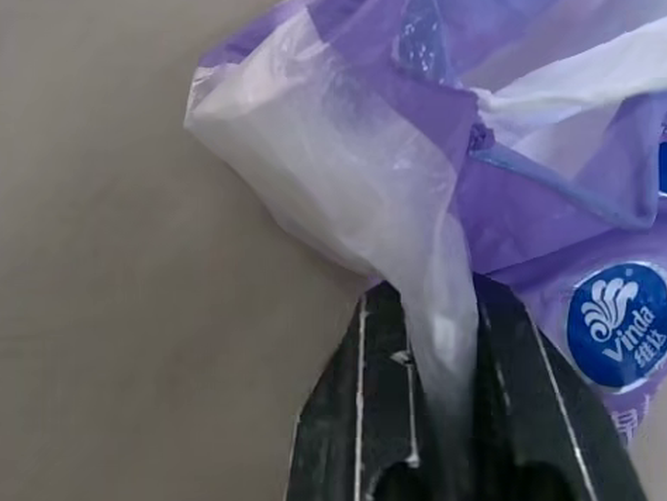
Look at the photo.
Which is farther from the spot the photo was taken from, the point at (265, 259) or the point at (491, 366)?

The point at (265, 259).

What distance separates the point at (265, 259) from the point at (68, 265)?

3.3 cm.

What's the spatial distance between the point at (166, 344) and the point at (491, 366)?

5.5 cm.

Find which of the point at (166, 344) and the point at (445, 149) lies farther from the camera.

The point at (166, 344).

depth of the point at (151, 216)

10.0 cm.

